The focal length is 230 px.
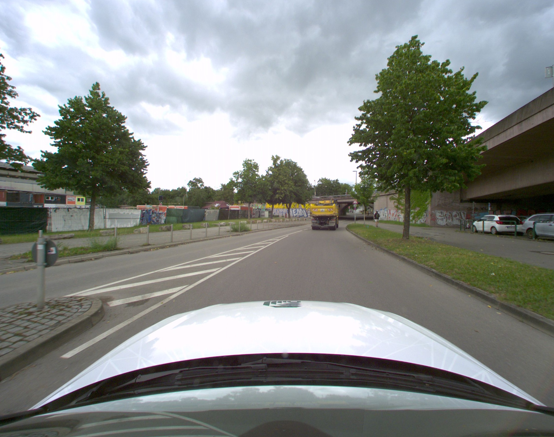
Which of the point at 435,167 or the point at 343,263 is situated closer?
the point at 343,263

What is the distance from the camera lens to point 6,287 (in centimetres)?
482

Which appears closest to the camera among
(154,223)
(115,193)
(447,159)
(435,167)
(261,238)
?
(447,159)

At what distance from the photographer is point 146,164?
17223 mm

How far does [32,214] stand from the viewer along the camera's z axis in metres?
16.1

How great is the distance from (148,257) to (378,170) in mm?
10343

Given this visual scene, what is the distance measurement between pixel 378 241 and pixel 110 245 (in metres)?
11.9

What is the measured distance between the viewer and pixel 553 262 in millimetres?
6397

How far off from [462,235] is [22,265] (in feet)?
72.0

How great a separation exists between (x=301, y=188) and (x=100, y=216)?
38.8 m

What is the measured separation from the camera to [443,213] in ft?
89.3

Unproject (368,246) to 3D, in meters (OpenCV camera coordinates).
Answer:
(4.56, 1.35, 11.40)

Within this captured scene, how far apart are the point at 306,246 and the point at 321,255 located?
2497mm

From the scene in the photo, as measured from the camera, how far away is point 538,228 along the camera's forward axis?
12728mm

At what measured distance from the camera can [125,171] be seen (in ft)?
52.6

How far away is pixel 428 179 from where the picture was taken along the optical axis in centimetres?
945

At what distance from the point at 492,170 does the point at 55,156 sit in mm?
34663

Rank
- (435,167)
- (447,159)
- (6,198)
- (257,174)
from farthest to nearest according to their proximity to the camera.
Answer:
(6,198) → (257,174) → (435,167) → (447,159)

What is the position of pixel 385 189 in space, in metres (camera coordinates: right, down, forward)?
(5.82, -1.52, 12.25)

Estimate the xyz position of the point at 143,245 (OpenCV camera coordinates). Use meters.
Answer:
(-6.01, 1.21, 10.41)

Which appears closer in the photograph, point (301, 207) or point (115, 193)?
point (115, 193)

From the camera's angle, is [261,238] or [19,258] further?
[261,238]

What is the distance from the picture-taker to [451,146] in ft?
28.0
